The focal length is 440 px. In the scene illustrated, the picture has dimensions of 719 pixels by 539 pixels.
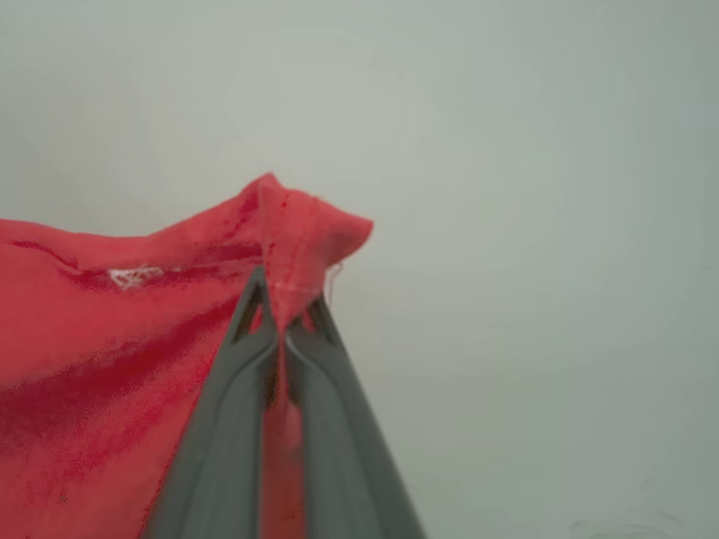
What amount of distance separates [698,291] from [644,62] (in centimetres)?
18.1

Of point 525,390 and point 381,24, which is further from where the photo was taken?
point 525,390

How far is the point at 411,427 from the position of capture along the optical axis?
44.9cm

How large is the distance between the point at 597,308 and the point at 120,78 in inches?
17.69

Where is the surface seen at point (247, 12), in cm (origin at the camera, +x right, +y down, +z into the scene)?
(-9.0, -21.1, 33.8)

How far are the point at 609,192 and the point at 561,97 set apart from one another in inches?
3.17

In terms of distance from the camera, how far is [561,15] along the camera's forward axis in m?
0.369

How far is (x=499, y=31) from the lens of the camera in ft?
1.168

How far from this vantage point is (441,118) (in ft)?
1.171

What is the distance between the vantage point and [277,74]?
0.349 metres

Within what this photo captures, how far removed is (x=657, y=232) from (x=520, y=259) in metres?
0.098

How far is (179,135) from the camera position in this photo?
0.370 metres

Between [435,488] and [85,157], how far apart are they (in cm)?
48.1

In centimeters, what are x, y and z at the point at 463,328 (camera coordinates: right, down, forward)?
(8.8, 5.0, 40.6)

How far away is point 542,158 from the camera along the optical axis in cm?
36.0

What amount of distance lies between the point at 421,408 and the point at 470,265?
5.92 inches

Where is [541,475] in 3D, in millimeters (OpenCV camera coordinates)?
(166, 191, 450)

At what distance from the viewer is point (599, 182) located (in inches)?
14.31

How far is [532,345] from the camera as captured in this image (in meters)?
0.405

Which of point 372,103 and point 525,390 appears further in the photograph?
point 525,390
